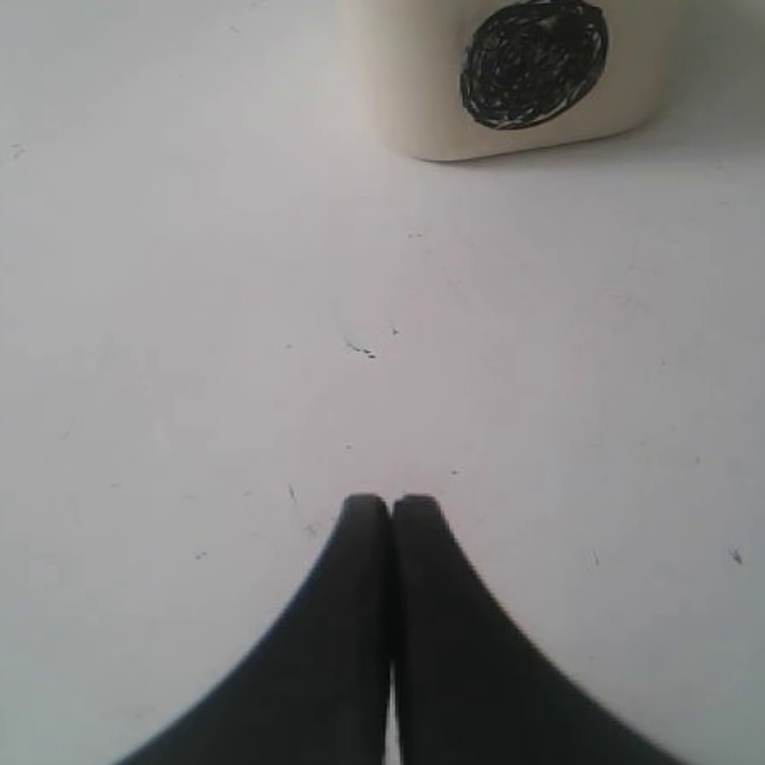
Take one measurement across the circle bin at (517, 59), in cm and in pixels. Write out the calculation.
Real size ≈ 14.2 cm
Opposite edges: (353, 63), (669, 63)
Size in pixels = 669 - 353 = 316 px
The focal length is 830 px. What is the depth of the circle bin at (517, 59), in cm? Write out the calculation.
Distance = focal length × real size / size in pixels = 830 × 14.2 / 316 = 37.3 cm
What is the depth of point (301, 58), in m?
0.515
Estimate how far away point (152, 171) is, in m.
0.427
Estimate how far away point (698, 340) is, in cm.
30.8
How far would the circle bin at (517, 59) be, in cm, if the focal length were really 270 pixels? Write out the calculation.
Distance = focal length × real size / size in pixels = 270 × 14.2 / 316 = 12.1 cm
